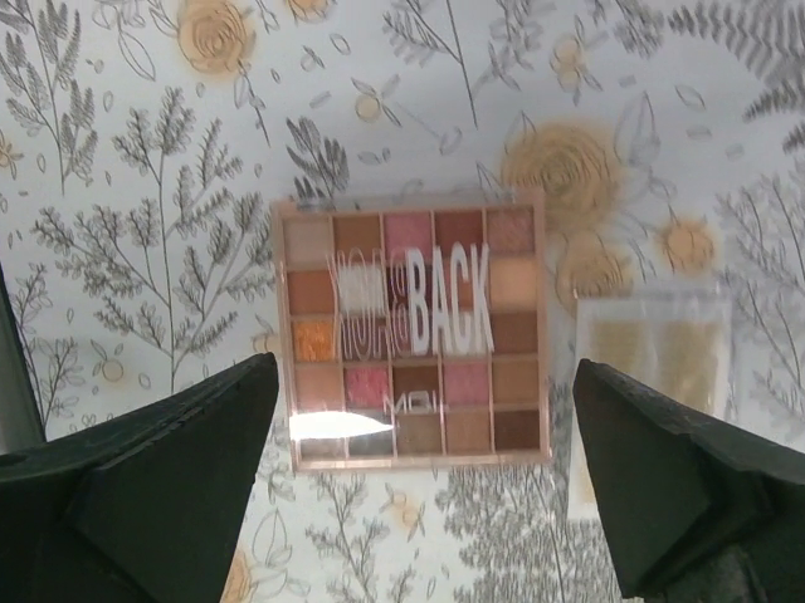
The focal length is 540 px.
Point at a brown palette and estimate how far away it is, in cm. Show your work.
Location: (413, 292)
Endpoints: (281, 336), (545, 325)
Size in pixels = sqrt((545 - 281)^2 + (336 - 325)^2) = 264 px
Physical size: about 10.2 cm
Depth = focal length * physical size / size in pixels = 540 * 10.2 / 264 = 20.9 cm
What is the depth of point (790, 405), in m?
0.213
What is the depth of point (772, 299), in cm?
20.8
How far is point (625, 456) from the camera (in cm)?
11.2
